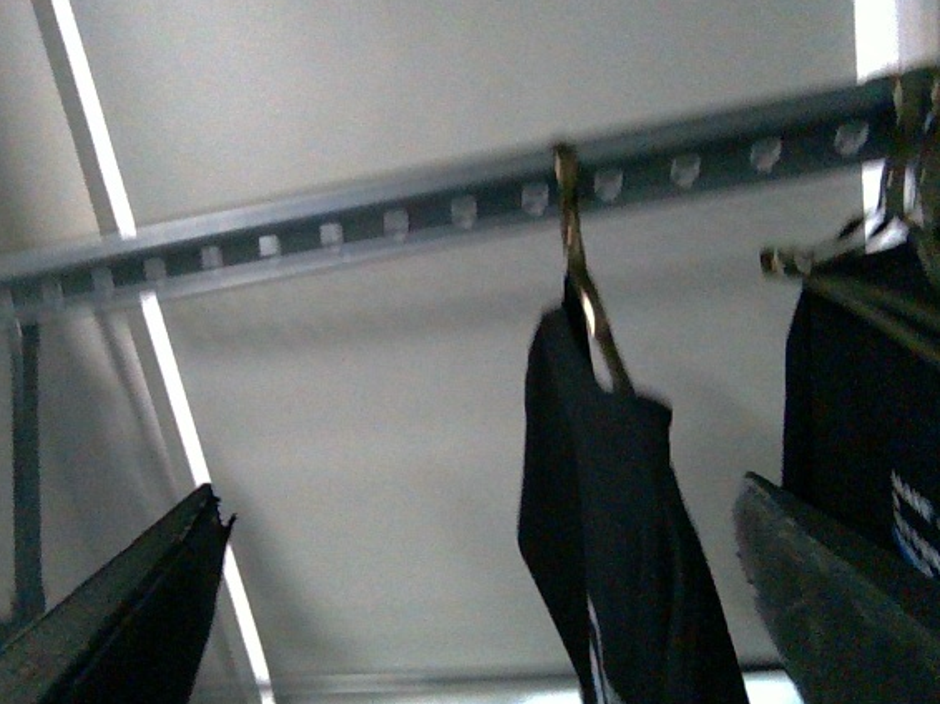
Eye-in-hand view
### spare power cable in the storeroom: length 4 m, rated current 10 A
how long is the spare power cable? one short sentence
The spare power cable is 4 m long.

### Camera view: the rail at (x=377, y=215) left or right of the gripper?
Left

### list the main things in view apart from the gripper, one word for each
rail, fabric, panel

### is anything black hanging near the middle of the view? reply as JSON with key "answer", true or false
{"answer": true}

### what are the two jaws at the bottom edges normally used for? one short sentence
They are used to grip and hold objects.

